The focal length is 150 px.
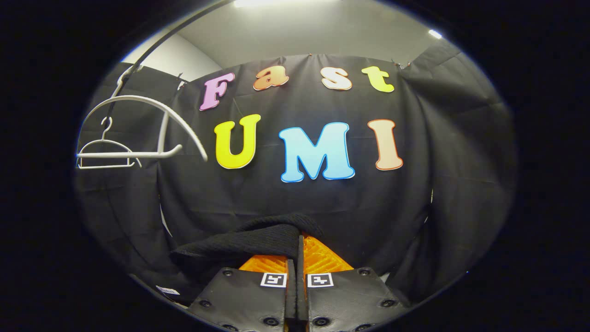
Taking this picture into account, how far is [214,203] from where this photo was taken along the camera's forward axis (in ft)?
2.27

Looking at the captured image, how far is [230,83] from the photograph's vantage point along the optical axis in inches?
31.30

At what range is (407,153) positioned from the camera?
2.066 ft

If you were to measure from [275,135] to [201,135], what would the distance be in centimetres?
49.8

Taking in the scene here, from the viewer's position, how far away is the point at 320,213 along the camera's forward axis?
0.66 metres

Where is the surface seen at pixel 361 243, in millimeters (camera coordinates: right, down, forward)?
(347, 446, 638)

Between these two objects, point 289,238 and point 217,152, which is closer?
point 289,238

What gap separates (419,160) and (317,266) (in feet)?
2.83

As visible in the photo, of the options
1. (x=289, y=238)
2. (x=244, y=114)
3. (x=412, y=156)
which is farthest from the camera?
(x=244, y=114)

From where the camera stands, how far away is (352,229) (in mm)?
640

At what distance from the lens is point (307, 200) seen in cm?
67.1

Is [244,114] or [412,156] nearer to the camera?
[412,156]

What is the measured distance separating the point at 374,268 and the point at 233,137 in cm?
128.8

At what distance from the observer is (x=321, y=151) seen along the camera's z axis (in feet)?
2.26

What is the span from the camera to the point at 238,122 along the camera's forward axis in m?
0.76

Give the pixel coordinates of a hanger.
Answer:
(108, 150)

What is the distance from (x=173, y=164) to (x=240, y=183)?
52.1cm

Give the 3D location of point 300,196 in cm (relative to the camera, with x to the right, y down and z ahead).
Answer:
(1.9, 14.2, 67.8)
